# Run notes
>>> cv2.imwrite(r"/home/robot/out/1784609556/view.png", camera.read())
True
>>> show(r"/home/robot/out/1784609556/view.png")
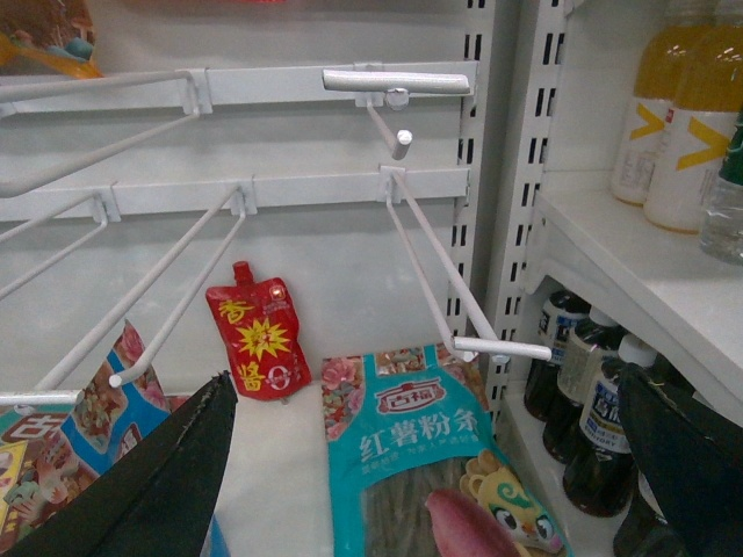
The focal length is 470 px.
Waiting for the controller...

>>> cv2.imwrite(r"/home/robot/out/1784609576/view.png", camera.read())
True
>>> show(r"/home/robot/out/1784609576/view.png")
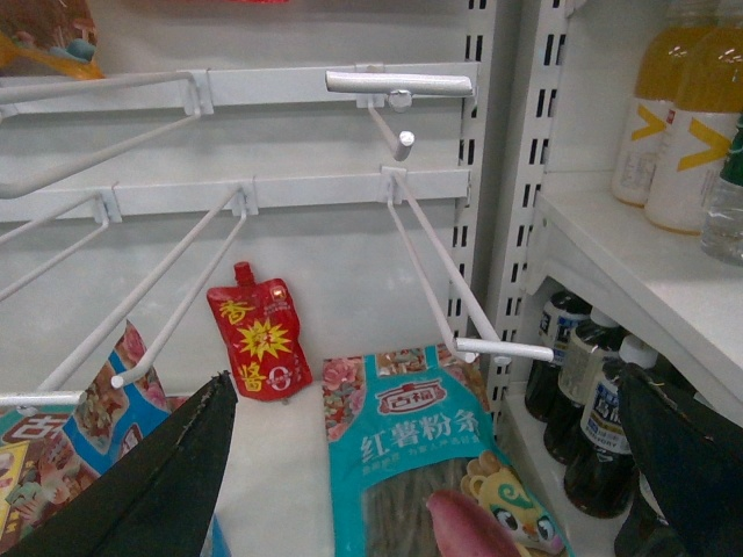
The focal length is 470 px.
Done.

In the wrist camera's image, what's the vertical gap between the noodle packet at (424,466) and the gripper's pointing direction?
Offset is 11.3 inches down.

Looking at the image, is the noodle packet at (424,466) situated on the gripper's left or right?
Right, no doubt.

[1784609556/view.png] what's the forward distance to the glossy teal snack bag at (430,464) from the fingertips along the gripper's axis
Close to 8.4 inches.

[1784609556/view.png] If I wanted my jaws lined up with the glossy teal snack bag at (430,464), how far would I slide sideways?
For the glossy teal snack bag at (430,464): 1.4 inches right.

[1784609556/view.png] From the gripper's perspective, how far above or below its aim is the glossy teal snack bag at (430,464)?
Offset is 11.2 inches down.

